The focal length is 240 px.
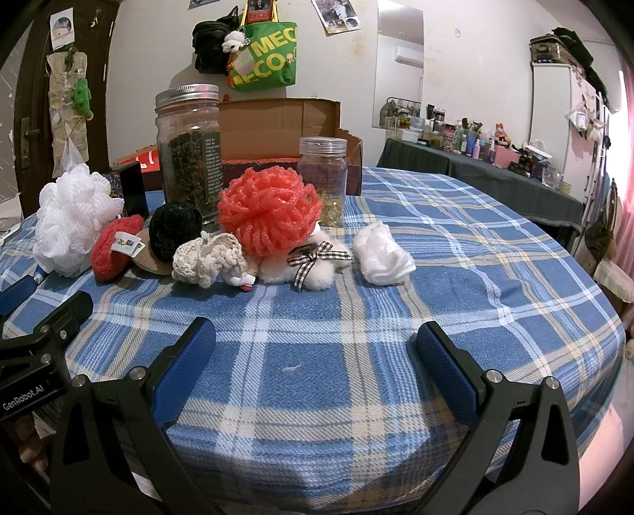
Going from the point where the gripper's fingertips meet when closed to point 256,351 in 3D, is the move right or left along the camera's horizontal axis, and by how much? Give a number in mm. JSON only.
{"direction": "left", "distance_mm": 27}

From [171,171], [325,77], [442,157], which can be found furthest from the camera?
[325,77]

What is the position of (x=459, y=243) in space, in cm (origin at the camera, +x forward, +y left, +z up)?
(19.2, -13.0, 0.8)

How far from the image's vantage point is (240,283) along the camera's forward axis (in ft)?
0.43

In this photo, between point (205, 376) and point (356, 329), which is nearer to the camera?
point (205, 376)

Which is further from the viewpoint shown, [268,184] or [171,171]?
[171,171]

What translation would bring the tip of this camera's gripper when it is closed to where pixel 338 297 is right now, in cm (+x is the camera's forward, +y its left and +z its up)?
(0.5, -1.2, 1.2)

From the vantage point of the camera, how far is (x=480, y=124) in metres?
1.07

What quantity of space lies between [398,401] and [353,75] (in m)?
1.45

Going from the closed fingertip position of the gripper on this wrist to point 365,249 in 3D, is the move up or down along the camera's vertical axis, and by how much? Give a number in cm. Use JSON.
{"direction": "up", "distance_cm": 3.9}

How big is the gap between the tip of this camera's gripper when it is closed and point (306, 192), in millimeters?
69

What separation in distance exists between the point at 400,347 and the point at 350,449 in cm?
5.5

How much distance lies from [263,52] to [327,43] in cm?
39.8

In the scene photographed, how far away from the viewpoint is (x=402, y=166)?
1.06m

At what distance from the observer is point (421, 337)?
9.9 cm

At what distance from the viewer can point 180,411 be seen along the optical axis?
64 millimetres

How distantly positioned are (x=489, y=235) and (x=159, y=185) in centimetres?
41.0

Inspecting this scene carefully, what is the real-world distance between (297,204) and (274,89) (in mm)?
1322

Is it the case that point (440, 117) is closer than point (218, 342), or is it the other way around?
point (218, 342)

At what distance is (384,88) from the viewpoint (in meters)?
1.12

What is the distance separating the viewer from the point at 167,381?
61 mm

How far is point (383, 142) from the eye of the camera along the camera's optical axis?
1.29 metres

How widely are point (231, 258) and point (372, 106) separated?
4.572ft

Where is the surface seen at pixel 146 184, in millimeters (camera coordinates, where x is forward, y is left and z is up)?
(267, 231, 94)

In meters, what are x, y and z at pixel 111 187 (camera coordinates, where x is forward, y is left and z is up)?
(0.173, 0.201, 0.064)

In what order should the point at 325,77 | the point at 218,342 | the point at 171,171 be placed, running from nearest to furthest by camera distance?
the point at 218,342, the point at 171,171, the point at 325,77

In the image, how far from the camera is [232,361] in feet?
0.31
